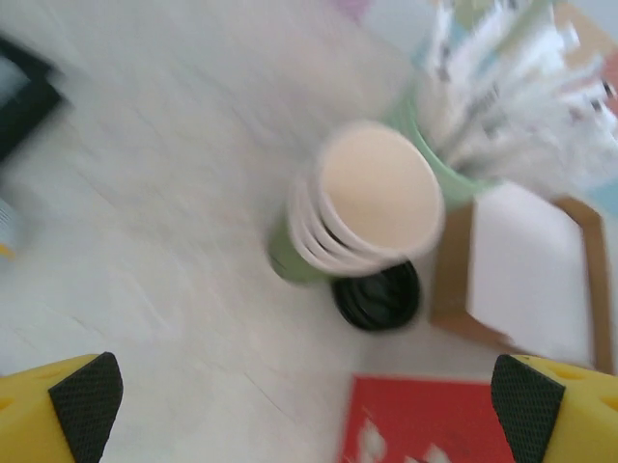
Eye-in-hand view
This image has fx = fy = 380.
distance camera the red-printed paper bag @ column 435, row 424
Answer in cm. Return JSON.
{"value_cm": 23.8}

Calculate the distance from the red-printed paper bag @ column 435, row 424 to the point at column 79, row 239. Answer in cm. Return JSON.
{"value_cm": 29.3}

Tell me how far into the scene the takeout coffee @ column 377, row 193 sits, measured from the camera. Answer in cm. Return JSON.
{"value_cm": 26.2}

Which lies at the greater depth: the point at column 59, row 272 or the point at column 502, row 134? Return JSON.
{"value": "point at column 59, row 272"}

